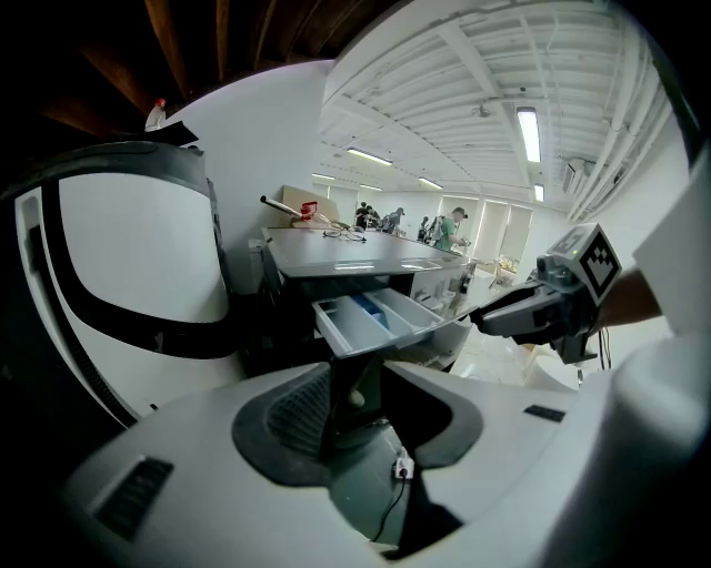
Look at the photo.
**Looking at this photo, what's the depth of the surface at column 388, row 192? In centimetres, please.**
584.1 centimetres

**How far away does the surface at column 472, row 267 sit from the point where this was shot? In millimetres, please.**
457 millimetres

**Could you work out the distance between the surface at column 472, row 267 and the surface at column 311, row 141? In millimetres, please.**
1698 millimetres

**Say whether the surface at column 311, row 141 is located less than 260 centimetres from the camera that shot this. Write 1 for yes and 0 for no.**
1

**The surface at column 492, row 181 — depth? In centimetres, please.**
349.2 centimetres

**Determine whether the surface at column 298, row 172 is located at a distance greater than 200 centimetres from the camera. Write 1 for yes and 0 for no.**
0

